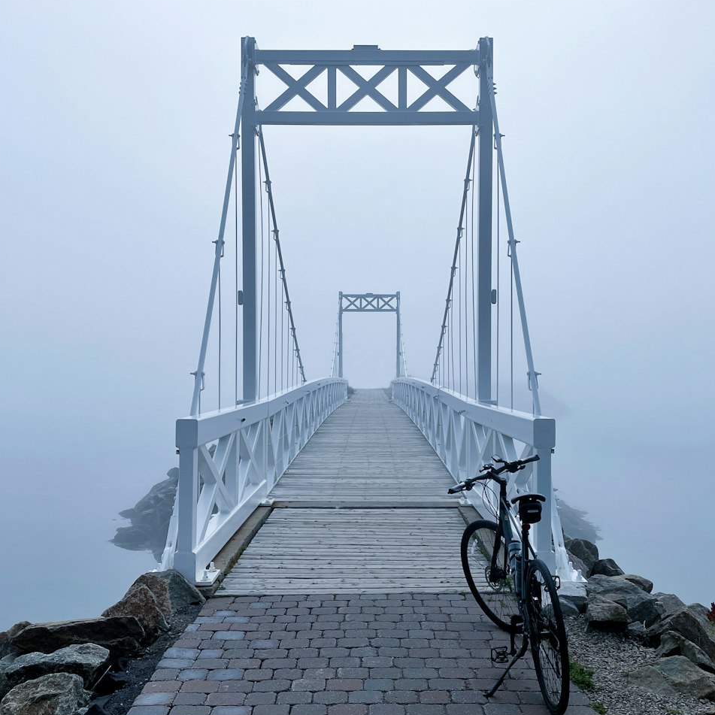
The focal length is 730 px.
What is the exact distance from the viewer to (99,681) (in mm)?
3109

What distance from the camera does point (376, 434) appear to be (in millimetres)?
14226

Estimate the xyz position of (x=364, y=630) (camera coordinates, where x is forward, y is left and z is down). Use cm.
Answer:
(364, -3, 135)

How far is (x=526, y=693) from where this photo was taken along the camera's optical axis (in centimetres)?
297

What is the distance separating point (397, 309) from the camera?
43838 millimetres

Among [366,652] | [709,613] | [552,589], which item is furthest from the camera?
[709,613]

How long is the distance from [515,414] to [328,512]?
2345mm

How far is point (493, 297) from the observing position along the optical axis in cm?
732

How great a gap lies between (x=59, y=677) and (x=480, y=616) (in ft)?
6.77

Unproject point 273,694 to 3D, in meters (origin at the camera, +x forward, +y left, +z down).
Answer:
(2.93, 0.33, 1.34)

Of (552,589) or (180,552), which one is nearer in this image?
(552,589)

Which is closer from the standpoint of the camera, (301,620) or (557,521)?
(301,620)

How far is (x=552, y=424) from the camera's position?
4.33m

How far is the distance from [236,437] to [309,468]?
3924 mm

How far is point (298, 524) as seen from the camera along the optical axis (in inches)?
240

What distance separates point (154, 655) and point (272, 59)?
5.77 metres

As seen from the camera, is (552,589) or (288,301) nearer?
(552,589)

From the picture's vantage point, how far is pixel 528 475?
4.69 meters

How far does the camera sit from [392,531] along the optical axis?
5839mm

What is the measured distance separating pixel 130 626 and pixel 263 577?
1.31 metres

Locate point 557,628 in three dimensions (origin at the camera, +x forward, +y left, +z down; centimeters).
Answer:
(265, -72, 98)

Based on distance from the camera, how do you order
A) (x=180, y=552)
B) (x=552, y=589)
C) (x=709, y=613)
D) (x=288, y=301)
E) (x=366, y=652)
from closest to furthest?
(x=552, y=589) < (x=366, y=652) < (x=180, y=552) < (x=709, y=613) < (x=288, y=301)

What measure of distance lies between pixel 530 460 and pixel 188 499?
2083mm
